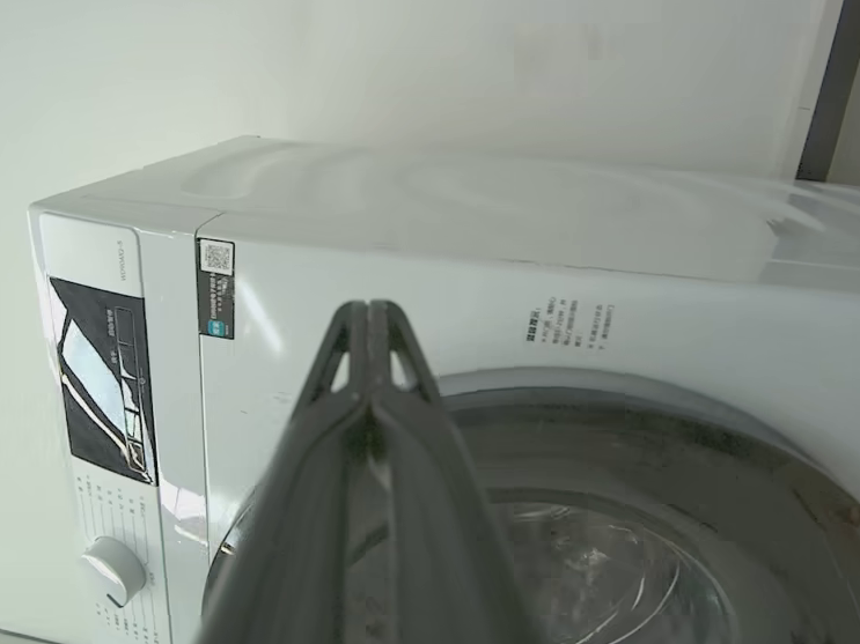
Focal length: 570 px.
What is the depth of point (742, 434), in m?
0.304
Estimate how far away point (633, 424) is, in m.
0.310
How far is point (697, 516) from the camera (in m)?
0.340
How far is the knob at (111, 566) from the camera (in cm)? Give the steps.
True size: about 5.6 cm
Endpoints: (89, 544), (137, 592)
Apparent size = sqrt((137 - 89)^2 + (592 - 544)^2) = 68 px
Distance from the camera = focal length * true size / apparent size = 570 * 5.6 / 68 = 46.9 cm
